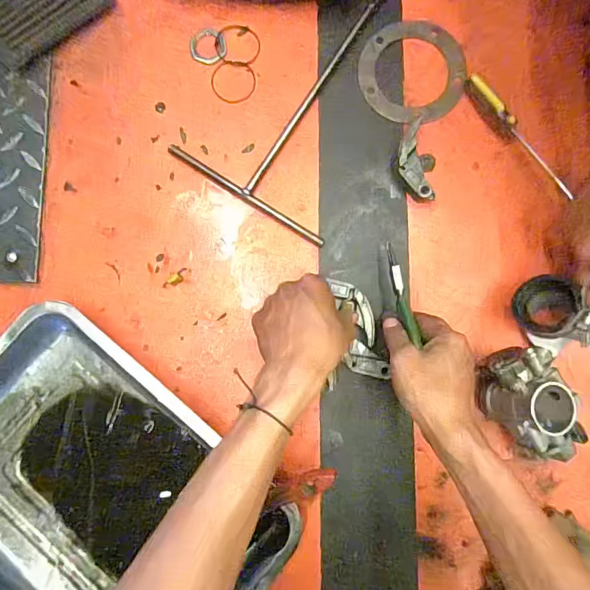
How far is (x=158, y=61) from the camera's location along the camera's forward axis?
48.5cm

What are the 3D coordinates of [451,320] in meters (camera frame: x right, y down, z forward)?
(0.167, 0.028, 0.448)

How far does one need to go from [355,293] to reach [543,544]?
0.25m

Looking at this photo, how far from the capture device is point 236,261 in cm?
45.7

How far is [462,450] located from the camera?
0.972 feet

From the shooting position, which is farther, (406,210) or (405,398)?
(406,210)

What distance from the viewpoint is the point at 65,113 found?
18.86 inches

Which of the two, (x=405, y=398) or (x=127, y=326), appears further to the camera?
(x=127, y=326)

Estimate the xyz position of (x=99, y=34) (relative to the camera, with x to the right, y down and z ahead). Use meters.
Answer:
(-0.228, -0.304, 0.489)

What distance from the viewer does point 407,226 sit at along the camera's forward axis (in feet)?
1.50

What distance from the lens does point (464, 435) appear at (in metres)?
0.30

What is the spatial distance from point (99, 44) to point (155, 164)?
0.543 ft

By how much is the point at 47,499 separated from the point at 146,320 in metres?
0.21

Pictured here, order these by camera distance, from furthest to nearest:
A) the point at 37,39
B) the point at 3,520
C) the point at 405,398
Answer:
the point at 37,39, the point at 3,520, the point at 405,398

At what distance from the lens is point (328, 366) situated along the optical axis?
1.071ft

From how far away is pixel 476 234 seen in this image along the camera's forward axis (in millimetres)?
460

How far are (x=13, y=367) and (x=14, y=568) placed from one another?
0.20 m

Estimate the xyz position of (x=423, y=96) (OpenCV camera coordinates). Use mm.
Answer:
(146, -225, 474)

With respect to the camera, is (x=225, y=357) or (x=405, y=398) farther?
(x=225, y=357)

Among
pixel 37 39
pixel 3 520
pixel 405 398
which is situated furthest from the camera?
pixel 37 39

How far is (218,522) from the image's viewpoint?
25.5 centimetres

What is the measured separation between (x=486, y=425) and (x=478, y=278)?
0.512ft

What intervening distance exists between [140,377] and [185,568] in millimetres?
211
